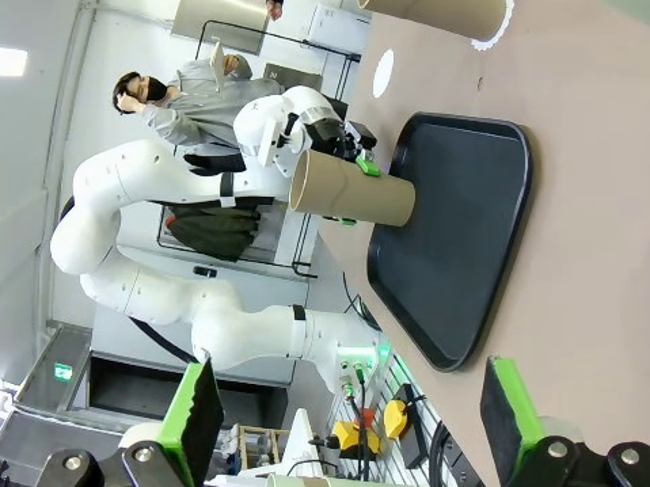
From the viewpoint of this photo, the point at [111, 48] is 373 centimetres away.
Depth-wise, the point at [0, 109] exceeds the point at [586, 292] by 230 centimetres.
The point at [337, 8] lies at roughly 409 centimetres from the camera.
